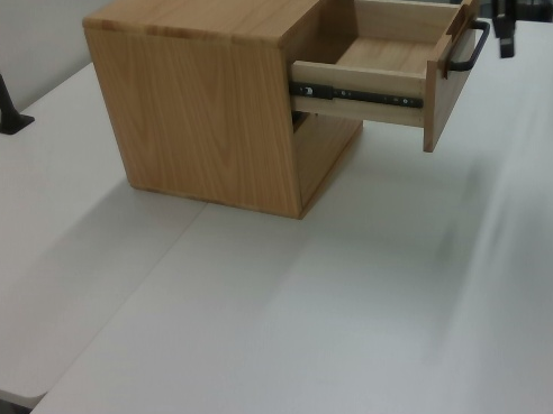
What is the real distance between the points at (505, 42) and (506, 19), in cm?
7.6
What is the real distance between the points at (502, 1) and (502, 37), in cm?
7.3
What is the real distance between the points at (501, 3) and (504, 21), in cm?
2.6
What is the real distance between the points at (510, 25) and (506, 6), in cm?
2.8
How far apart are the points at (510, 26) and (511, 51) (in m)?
0.074
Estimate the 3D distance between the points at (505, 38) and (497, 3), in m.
0.073
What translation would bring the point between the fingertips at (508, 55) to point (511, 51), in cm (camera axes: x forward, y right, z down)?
-1.3, 0.2, -0.4
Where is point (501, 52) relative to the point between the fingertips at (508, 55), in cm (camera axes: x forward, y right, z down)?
-0.7, -1.2, -0.4
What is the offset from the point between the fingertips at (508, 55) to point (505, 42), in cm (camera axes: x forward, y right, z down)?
-2.4, -1.1, -1.6
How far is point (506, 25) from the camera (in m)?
0.990
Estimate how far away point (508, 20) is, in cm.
97.7
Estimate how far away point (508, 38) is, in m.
1.042
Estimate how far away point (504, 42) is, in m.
1.047
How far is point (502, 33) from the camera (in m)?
1.021
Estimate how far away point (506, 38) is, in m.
1.043
